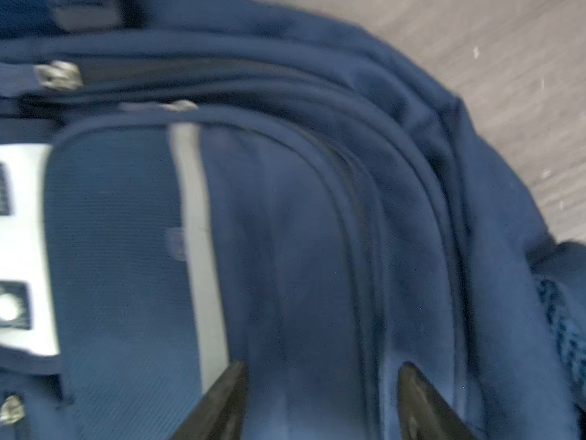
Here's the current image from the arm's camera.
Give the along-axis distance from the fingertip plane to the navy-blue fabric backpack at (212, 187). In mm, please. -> Around 34 mm.
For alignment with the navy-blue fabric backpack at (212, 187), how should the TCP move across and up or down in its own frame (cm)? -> 3.7 cm to the left, 5.6 cm up.
